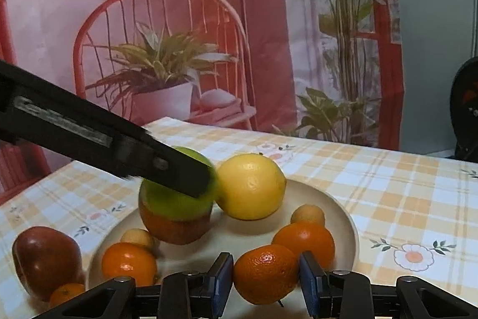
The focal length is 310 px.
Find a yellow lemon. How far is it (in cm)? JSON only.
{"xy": [253, 183], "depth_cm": 24.1}
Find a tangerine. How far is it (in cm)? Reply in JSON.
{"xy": [124, 258], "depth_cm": 19.5}
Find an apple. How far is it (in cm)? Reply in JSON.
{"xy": [45, 256], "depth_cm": 18.1}
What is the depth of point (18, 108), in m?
0.067
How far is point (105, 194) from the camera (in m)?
0.359
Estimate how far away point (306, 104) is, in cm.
80.9
